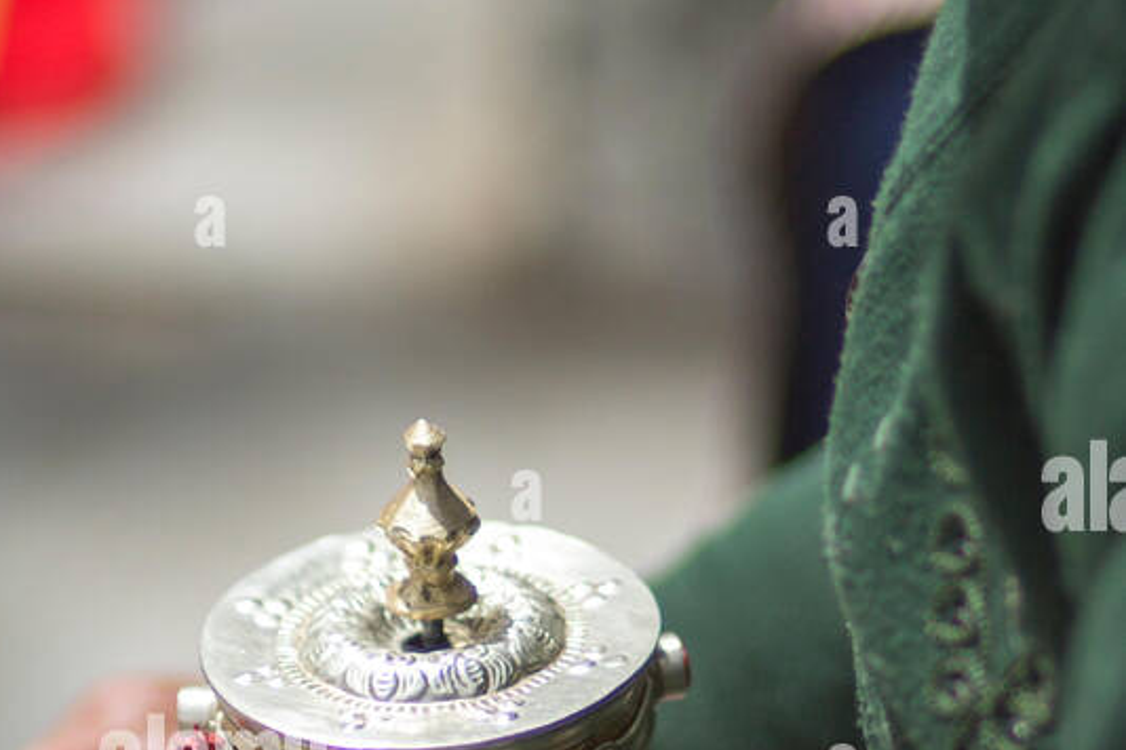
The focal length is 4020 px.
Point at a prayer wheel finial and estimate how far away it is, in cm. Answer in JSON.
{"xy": [429, 538], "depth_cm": 72.2}
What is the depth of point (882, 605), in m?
0.661
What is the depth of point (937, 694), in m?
0.656
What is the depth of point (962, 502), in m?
0.644
